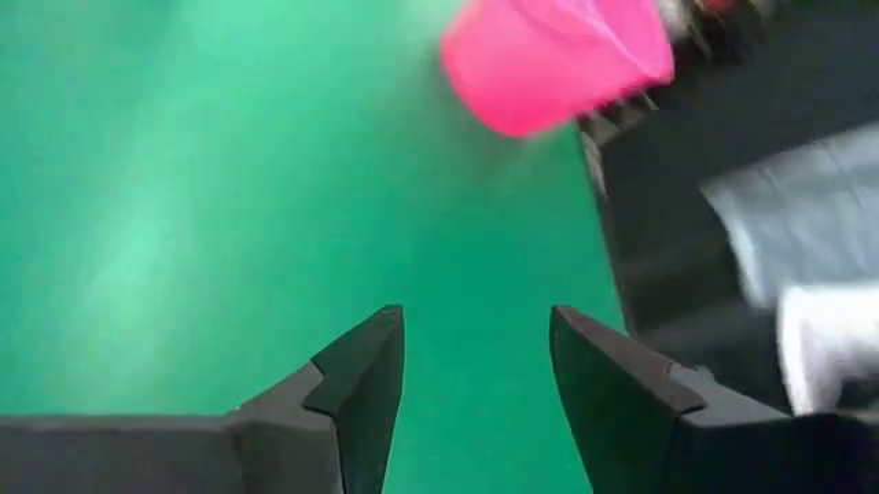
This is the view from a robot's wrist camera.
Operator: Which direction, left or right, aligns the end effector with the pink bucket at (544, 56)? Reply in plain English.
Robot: For alignment with the pink bucket at (544, 56), the direction of travel is right.
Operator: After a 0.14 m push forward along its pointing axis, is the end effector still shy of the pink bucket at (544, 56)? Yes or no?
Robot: Yes
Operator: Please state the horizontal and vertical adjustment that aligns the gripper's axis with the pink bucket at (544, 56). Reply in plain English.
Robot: In the end effector's frame, pointing the fingers straight at the pink bucket at (544, 56) calls for a shift of 0.058 m to the right and 0.076 m up.
